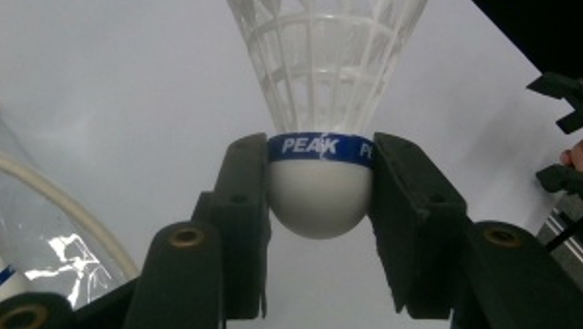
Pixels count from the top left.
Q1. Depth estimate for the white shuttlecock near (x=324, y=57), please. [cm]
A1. 9.1

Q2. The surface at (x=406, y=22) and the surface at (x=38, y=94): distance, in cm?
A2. 31.9

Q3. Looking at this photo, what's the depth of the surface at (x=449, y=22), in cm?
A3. 53.4

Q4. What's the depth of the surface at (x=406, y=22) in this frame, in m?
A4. 0.095

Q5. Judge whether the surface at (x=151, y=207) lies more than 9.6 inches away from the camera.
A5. yes

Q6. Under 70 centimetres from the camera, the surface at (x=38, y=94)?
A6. yes

